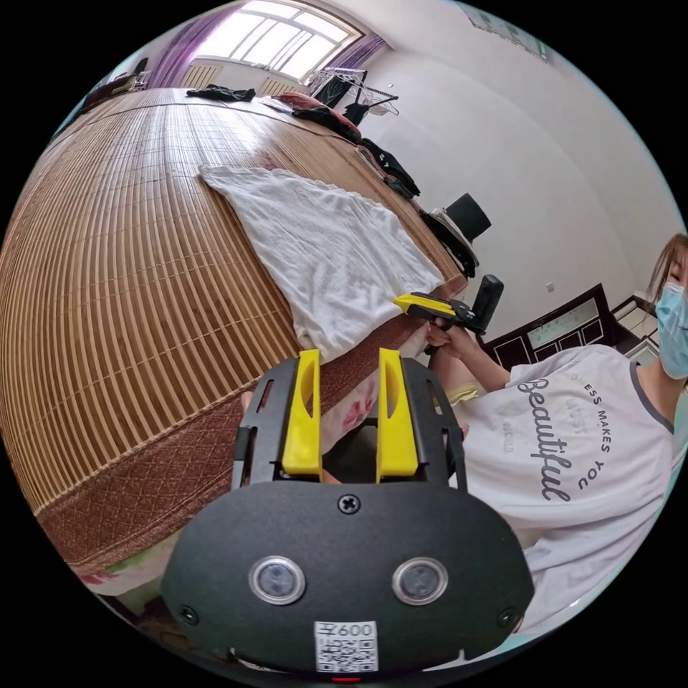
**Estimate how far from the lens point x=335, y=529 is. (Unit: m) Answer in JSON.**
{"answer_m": 0.040}

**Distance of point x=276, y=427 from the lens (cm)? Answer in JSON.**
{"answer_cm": 7.5}

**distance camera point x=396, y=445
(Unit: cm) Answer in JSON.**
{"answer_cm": 7.0}

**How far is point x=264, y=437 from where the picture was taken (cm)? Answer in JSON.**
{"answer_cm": 7.1}

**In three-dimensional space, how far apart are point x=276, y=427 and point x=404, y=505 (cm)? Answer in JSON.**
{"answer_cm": 5.4}

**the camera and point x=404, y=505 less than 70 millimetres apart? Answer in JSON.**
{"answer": true}

